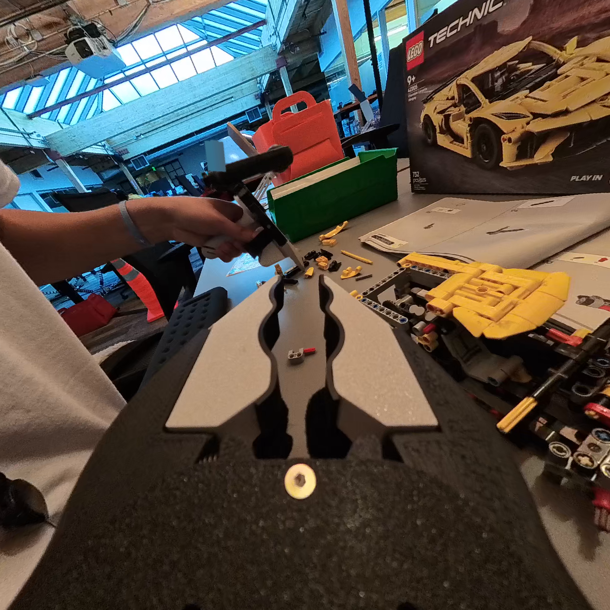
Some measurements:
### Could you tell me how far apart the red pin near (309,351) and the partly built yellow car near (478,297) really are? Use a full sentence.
The real-world distance between the red pin near (309,351) and the partly built yellow car near (478,297) is approximately 15.6 centimetres.

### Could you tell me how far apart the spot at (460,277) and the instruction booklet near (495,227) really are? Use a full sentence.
The real-world distance between the spot at (460,277) and the instruction booklet near (495,227) is approximately 20.6 centimetres.

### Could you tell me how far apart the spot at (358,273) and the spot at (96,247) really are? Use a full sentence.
The real-world distance between the spot at (358,273) and the spot at (96,247) is approximately 36.4 centimetres.

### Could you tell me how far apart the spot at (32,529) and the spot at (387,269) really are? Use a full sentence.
The real-world distance between the spot at (32,529) and the spot at (387,269) is approximately 40.3 centimetres.

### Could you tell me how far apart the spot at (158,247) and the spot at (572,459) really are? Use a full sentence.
The real-world distance between the spot at (158,247) and the spot at (572,459) is approximately 145.2 centimetres.

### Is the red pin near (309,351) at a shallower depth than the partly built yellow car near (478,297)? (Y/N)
N

